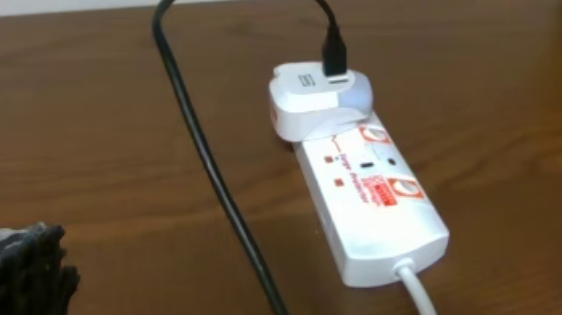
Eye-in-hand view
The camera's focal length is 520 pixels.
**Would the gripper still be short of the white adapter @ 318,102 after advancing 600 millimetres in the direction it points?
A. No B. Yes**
A

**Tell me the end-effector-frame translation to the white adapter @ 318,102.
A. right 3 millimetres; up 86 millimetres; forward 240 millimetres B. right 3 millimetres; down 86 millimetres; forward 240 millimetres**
B

